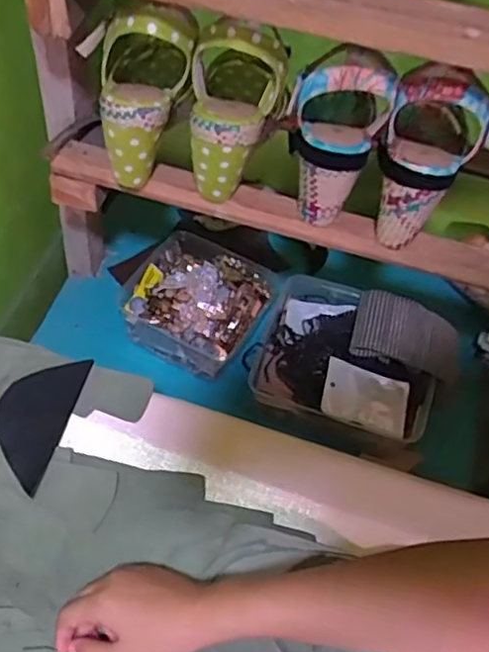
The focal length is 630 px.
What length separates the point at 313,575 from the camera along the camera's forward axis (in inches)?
16.33

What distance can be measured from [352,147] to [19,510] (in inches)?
16.14

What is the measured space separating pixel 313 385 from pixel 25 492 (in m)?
0.34

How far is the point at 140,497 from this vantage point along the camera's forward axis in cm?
54.1

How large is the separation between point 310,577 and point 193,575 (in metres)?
0.13

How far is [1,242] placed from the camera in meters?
0.73

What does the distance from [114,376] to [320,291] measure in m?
0.34

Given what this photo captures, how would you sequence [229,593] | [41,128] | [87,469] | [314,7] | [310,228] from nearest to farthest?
[229,593] → [314,7] → [87,469] → [310,228] → [41,128]

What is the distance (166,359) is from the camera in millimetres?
784

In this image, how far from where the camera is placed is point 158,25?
526 mm

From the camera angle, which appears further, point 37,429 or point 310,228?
point 310,228

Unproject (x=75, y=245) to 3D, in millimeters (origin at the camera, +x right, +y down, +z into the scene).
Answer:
(-225, -104, 827)

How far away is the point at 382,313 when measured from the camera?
802mm

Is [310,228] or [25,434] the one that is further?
[310,228]

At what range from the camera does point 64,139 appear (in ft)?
2.15

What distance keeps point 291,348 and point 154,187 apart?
10.49 inches

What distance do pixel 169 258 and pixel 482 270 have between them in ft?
1.25

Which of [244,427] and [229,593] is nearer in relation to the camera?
[229,593]

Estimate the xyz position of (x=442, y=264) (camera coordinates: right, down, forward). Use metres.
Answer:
(0.178, -0.053, 0.612)

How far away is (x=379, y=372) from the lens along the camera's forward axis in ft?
2.43

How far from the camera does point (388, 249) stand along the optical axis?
60.9cm

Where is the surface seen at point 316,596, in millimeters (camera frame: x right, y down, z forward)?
(46, 177, 406)

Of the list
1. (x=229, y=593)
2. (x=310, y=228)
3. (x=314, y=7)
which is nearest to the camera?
(x=229, y=593)
